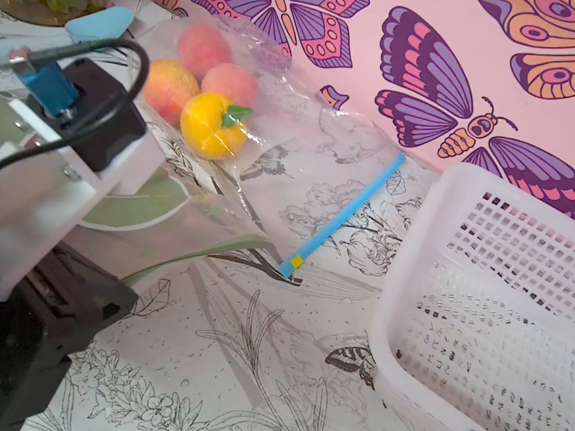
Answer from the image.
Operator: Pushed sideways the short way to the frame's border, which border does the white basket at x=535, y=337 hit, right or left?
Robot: right
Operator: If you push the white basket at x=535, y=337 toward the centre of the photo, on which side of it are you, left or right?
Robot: right
